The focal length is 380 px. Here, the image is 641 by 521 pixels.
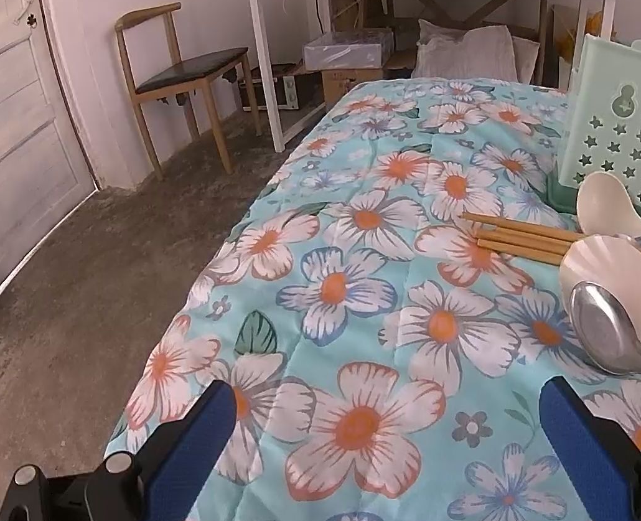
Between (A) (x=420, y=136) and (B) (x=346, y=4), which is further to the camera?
(B) (x=346, y=4)

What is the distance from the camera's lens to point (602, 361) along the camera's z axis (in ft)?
0.472

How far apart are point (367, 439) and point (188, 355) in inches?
4.26

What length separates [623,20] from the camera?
4.114ft

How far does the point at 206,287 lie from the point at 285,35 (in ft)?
7.448

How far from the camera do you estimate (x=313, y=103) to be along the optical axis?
1.796m

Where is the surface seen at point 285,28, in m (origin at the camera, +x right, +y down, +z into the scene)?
(-0.266, -1.400, 2.016)

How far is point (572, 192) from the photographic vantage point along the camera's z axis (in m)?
0.239

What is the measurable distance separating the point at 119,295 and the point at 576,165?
111.7 centimetres

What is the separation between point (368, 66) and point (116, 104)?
998mm

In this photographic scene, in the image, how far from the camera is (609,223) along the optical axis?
212 millimetres

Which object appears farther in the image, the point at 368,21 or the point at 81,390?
the point at 368,21

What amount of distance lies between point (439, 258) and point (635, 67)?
183 mm

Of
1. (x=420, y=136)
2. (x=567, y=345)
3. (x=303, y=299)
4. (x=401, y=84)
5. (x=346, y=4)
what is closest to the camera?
(x=567, y=345)

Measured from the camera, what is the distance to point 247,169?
4.598 ft

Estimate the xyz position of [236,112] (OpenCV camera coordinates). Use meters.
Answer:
(-0.467, -0.774, 1.894)

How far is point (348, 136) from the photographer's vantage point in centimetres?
36.4

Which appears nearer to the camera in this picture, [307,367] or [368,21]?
[307,367]

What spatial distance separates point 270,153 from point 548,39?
4.569 ft

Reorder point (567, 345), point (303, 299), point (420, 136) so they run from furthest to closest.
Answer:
point (420, 136), point (303, 299), point (567, 345)

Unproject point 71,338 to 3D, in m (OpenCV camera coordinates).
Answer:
(-0.734, 0.209, 0.923)

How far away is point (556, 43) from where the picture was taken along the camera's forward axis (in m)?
1.369

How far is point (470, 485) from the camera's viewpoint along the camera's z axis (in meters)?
0.125
